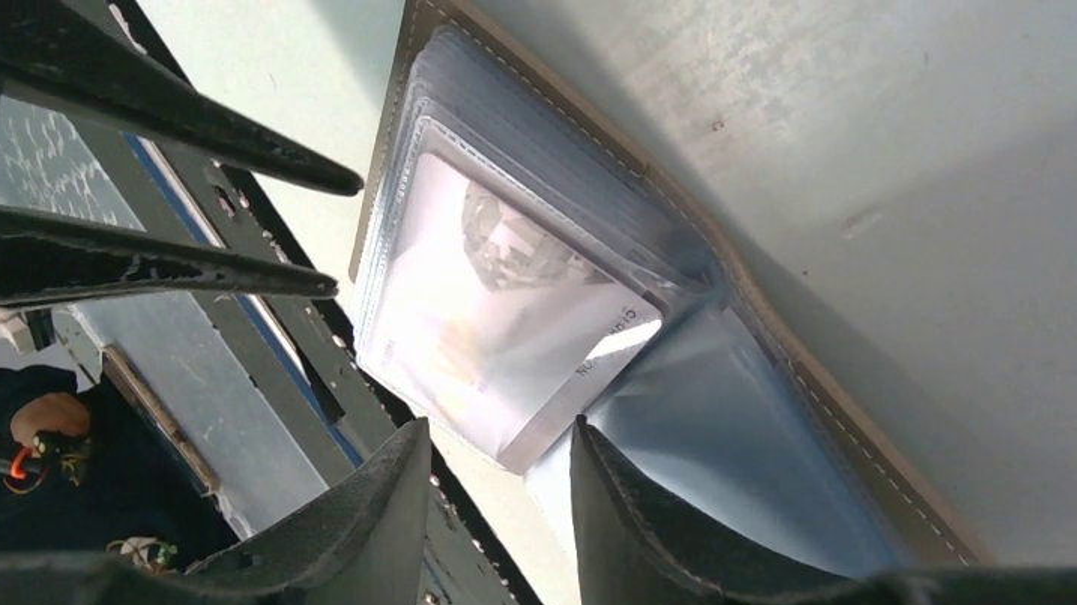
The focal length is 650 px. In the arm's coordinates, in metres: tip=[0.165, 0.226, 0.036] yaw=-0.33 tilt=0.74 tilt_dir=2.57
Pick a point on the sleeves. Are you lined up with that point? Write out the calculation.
Sleeves: at (705, 436)
Going straight down, the gripper lands at: (523, 413)
Error right in the image ≈ 0.041 m
Error up in the image ≈ 0.016 m (measured parallel to the ground, though from here the point appears below the landing spot)
Image right, in the arm's axes = (cos(yaw), sin(yaw)) = (cos(-0.33), sin(-0.33)) = (0.946, -0.324)
Image up, in the arm's axes = (-sin(yaw), cos(yaw)) = (0.324, 0.946)
Move = error right × image right + error up × image up = 0.041 × (0.946, -0.324) + 0.016 × (0.324, 0.946) = (0.044, 0.002) m
Target = tip + move = (0.165, 0.226) + (0.044, 0.002) = (0.209, 0.228) m
Length of the move = √(0.044² + 0.002²) = 0.044 m
Lined up (within 0.02 m)? 0.044 ≥ 0.02, so no
